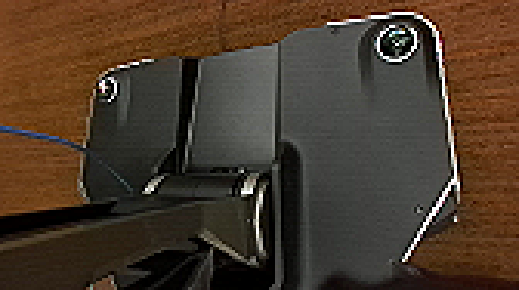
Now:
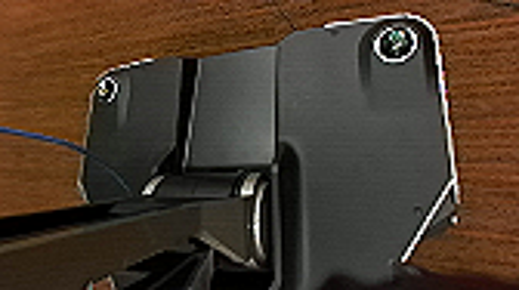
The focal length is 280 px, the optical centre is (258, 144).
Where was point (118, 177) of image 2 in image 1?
[120, 180]
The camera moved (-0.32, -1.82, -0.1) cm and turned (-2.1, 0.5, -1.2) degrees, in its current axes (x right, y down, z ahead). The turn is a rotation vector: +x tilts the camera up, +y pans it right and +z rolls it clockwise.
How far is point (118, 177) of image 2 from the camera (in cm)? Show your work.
In image 1: (120, 180)
Lens distortion: small
Without the rotation = (120, 180) rotated by (2.1, -0.5, 1.2) degrees = (117, 167)
Parallax in y = 167 - 177 = -10 px
Pixels from centre = 167 - 144 = 23 px
Depth = (focal length × move down - pixels from centre × move ahead) / parallax = (280 × (-1.82) - 23 × (-0.1)) / (-10) = (-509.6 - (-2.3)) / (-10) = -507.3 / (-10) = 50.7 cm
